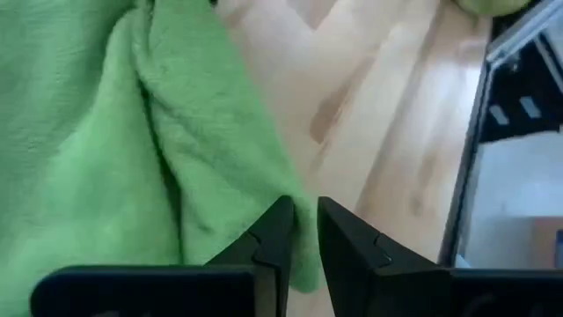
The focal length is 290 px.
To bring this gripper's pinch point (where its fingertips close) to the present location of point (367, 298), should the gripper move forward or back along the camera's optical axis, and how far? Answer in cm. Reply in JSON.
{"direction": "back", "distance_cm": 4.7}

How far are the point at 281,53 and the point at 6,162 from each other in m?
0.13

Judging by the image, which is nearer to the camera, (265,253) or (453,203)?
(265,253)

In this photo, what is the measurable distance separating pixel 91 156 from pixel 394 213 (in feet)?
0.57

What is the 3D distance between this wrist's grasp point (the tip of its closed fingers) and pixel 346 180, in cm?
6.7

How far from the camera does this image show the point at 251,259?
6.1cm

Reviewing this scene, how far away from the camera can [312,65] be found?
170mm

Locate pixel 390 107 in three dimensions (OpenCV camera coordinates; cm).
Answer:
(7.6, -3.8, 20.3)

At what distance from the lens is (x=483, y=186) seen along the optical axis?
26.1 cm

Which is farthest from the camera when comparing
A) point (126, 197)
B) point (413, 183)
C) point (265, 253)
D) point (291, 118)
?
point (413, 183)

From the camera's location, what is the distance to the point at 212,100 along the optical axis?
0.13m

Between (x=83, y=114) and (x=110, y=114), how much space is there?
1.2 cm

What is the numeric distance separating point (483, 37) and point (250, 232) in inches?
14.11

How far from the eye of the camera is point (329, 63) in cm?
17.8

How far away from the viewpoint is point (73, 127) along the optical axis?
117mm

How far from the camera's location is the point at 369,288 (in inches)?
2.42

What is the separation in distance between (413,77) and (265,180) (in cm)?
16.3

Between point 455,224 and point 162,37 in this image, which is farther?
point 455,224

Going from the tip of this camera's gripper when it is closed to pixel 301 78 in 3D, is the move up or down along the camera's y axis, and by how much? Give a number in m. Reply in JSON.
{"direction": "up", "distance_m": 0.066}

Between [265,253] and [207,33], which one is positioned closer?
[265,253]

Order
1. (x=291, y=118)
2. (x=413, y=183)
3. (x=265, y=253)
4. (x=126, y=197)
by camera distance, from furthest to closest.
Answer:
(x=413, y=183)
(x=291, y=118)
(x=126, y=197)
(x=265, y=253)

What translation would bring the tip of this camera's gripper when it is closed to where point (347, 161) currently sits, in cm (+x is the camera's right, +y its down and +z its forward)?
(2.9, -1.9, 6.4)

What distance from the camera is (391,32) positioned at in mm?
217

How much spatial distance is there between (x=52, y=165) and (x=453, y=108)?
283 millimetres

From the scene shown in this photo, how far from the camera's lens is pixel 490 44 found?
1.028 feet

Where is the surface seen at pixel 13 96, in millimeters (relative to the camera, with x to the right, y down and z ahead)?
(-101, -24, 106)

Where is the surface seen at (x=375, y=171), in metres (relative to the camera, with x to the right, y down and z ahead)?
(0.059, 0.007, 0.185)
